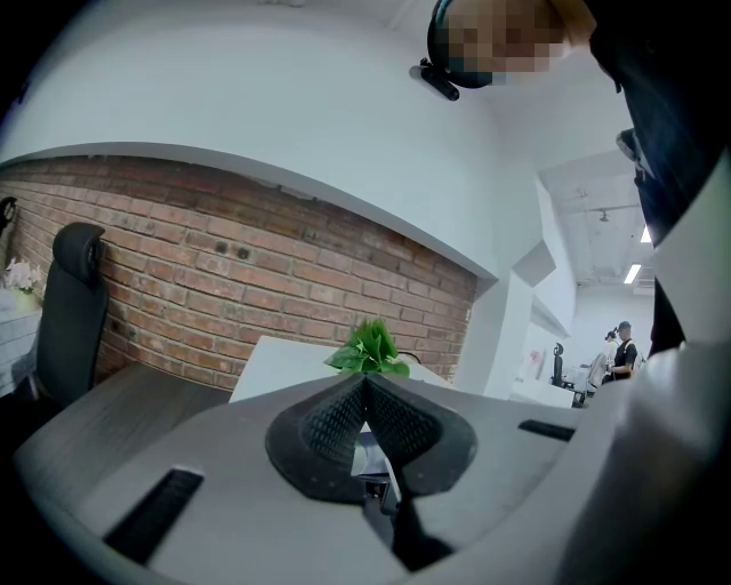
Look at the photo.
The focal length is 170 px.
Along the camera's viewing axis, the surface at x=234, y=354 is 43.0 cm out.
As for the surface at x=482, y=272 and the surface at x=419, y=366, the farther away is the surface at x=482, y=272.
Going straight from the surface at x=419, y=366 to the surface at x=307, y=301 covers 38.1 cm.
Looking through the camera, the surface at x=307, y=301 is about 51.9 cm away.
